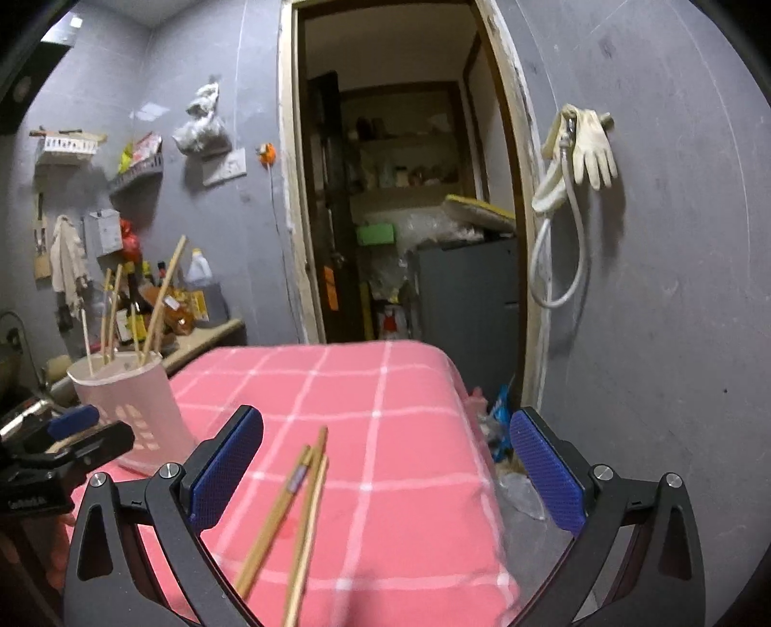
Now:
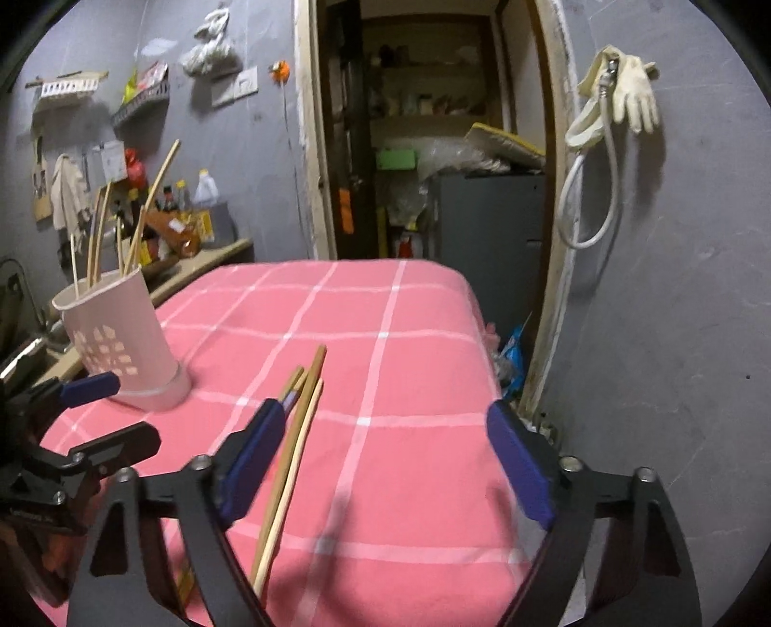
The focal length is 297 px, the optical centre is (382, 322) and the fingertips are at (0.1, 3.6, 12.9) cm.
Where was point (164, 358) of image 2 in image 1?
[183, 436]
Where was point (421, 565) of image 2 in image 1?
[426, 590]
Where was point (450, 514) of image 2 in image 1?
[446, 551]
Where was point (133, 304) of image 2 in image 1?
[155, 388]
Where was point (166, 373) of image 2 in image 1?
[186, 449]
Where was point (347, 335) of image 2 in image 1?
[345, 415]
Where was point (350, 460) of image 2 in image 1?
[358, 518]
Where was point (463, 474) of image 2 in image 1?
[455, 520]
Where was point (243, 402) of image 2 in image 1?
[259, 476]
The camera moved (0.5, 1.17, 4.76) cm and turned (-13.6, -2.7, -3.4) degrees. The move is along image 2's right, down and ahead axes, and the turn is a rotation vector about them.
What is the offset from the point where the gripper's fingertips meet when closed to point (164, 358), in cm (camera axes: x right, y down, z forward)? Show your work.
Match in image 1: (183, 436)
Lens distortion: significant, but it mostly cancels in the depth
Corrected for the turn = (183, 436) rotated by (13.6, 2.7, 3.4) degrees = (209, 348)
Disparity in x = 209 - 164 = 45 px
Pixels from centre = 209 - 382 = -173 px
Depth = (focal length * move right - pixels from centre * move ahead) / disparity = (297 * 0.5 - (-173) * 4.76) / 45 = (148.5 - (-823.48)) / 45 = 971.98 / 45 = 21.6 cm
Right of the camera ~ -19.9 cm
Down from the camera ~ 3.3 cm
From the fingertips = (right, down, depth) - fingertips = (-19.9, 3.3, 21.6) - (0.1, 3.6, 12.9) = (-20.0, -0.3, 8.7) cm
Is that point where the fingertips would close? no
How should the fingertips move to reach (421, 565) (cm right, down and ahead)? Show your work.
Match in image 1: (426, 590)
Lens distortion: too large to triangulate
Depth ~ 11.0 cm
Right of the camera ~ 1.9 cm
Down from the camera ~ 12.1 cm
From the fingertips = (right, down, depth) - fingertips = (1.9, 12.1, 11.0) - (0.1, 3.6, 12.9) = (1.8, 8.5, -1.9) cm
Is that point where the fingertips would close? no
